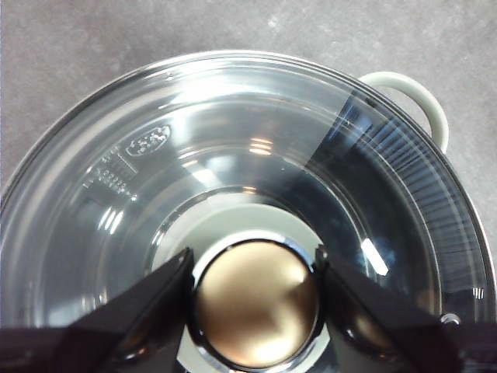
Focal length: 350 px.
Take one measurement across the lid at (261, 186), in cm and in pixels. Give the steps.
Physical size ≈ 22.0 cm
Edge pixels: (7, 190), (459, 184)
Apparent size = sqrt((459 - 7)^2 + (190 - 184)^2) = 452 px
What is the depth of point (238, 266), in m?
0.109
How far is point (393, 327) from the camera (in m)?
0.077
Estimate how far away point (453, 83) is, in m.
0.365
